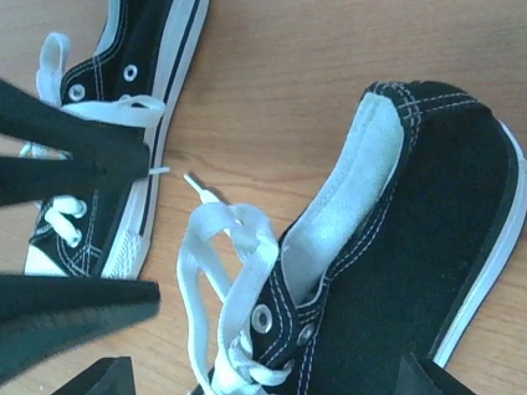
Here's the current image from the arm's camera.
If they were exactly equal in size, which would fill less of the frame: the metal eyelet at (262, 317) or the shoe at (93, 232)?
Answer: the shoe
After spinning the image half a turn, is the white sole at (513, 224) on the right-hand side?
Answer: no
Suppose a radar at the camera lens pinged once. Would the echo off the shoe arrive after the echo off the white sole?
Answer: yes
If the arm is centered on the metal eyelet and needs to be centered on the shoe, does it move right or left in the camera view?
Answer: left
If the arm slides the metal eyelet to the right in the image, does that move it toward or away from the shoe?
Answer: away from
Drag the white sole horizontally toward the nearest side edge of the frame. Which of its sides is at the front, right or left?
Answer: right
